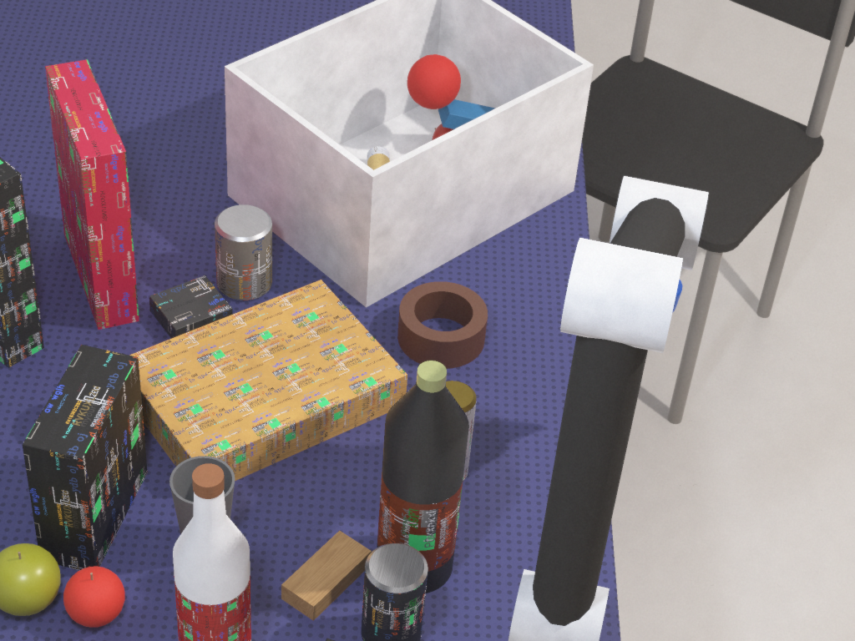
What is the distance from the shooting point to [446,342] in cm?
208.4

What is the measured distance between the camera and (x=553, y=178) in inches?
92.18

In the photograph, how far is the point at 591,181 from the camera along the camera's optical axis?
115.36 inches

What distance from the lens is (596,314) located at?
1376 mm

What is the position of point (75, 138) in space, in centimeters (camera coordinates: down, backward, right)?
(-21.7, -196.7, -42.0)

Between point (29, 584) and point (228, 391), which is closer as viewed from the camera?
point (29, 584)

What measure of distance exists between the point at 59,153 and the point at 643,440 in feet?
4.588

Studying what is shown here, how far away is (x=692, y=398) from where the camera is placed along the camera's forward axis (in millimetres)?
3200

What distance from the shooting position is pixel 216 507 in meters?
1.577

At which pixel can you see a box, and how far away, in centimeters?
(266, 381), 200.2 centimeters

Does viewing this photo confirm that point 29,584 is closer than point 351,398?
Yes

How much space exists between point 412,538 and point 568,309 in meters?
0.493

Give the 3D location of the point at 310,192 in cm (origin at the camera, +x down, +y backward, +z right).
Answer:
(-16.9, -217.0, -15.4)

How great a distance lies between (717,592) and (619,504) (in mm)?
245

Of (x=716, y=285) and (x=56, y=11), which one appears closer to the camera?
(x=56, y=11)

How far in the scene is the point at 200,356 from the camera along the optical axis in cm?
202.6

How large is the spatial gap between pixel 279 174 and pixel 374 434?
406 mm

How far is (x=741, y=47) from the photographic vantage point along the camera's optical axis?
410.9cm
